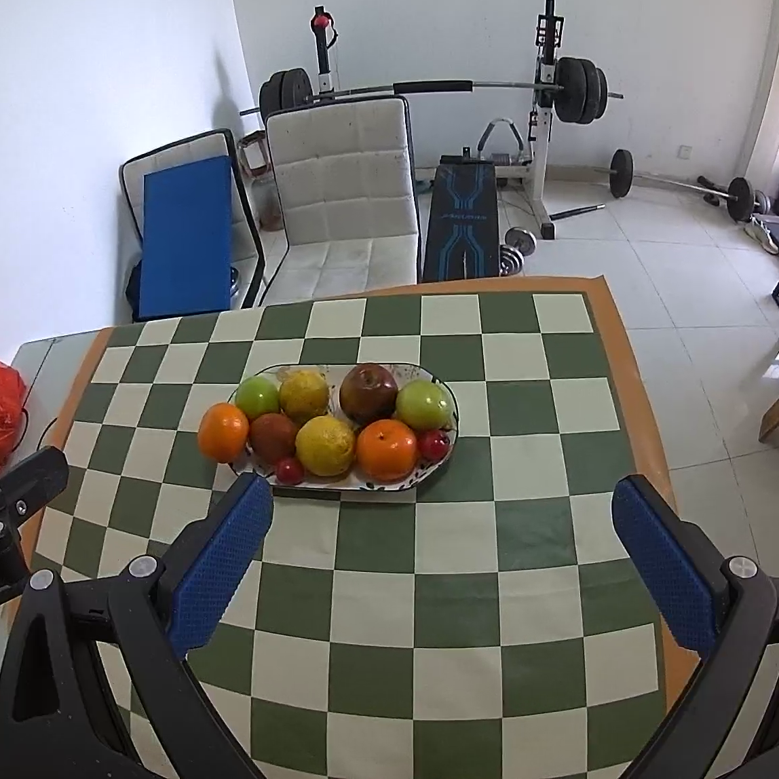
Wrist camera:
Taking the brown fruit at (272, 434) as reference, the red apple at (434, 443) appears on the right side in the photo.
The translation of the large orange at (385, 443) that puts it where the brown fruit at (272, 434) is, in camera coordinates, is 5 inches to the left, 0 inches up and 0 inches forward.
